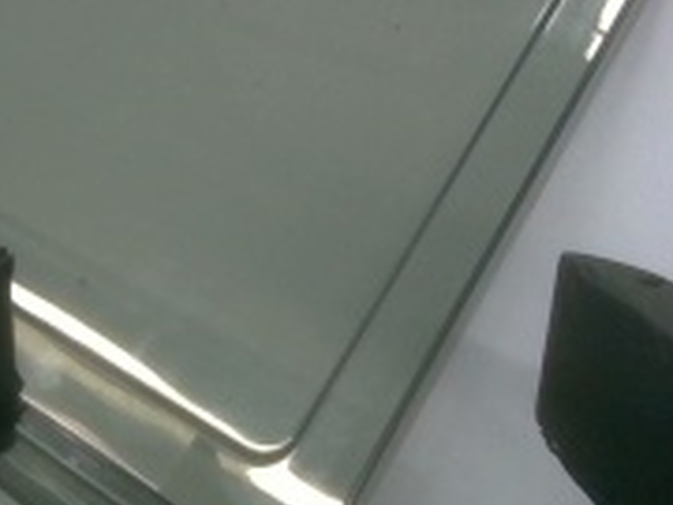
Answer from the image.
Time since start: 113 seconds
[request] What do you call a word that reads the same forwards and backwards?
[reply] A palindrome
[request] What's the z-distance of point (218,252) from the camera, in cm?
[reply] 15.9 centimetres.
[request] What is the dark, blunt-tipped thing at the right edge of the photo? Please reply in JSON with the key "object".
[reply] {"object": "gripper finger"}
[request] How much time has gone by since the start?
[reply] It has been 113 seconds since the start.
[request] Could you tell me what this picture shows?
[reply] A shiny, silvery-grey flat panel with a raised border lies on a pale surface, with dark gripper fingers at the left and right edges.
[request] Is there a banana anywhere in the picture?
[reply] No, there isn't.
